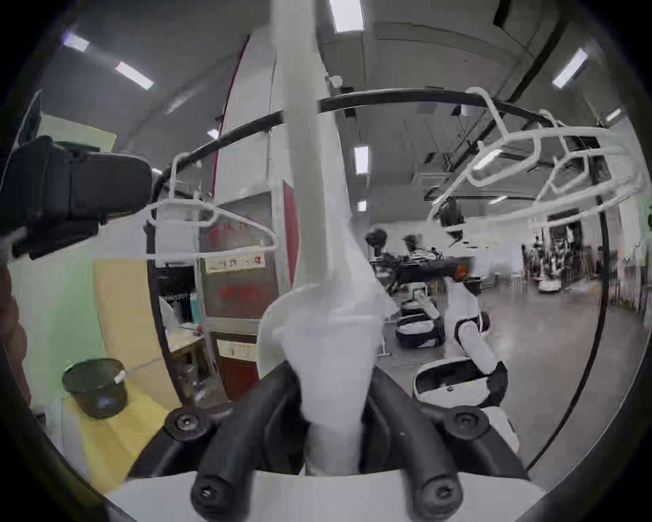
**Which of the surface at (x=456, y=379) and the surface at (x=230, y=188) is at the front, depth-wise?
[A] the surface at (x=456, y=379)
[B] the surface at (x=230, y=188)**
A

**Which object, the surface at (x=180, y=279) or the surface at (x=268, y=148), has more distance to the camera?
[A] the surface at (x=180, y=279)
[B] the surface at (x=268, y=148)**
A

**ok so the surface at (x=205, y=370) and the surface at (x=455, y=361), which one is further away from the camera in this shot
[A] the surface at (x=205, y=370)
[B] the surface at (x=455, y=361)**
A

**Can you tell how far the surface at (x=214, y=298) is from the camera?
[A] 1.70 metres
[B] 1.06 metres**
B

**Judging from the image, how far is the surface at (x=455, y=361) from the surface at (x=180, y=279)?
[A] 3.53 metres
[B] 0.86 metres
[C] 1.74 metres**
A

